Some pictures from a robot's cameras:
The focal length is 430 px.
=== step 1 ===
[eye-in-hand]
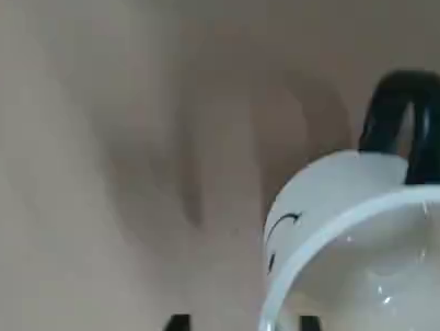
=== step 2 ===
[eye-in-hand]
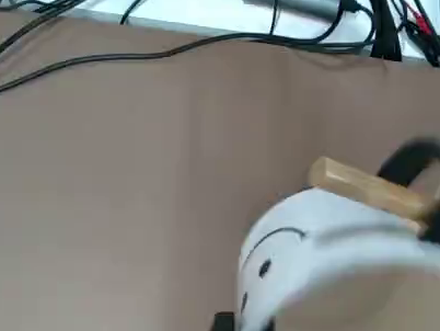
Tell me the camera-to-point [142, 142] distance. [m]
0.391 m

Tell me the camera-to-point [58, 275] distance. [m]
0.356 m

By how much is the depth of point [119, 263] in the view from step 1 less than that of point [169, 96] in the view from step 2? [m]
0.196 m

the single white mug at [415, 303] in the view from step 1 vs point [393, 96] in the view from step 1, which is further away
the single white mug at [415, 303] in the view from step 1

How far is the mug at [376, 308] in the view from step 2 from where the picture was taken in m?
0.202 m

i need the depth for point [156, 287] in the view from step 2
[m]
0.354 m

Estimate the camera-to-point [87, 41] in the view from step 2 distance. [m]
0.418 m

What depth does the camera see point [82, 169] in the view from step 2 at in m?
0.382 m

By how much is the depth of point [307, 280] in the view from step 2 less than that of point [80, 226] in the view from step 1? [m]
0.074 m

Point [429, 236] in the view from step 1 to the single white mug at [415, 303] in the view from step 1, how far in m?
0.032 m

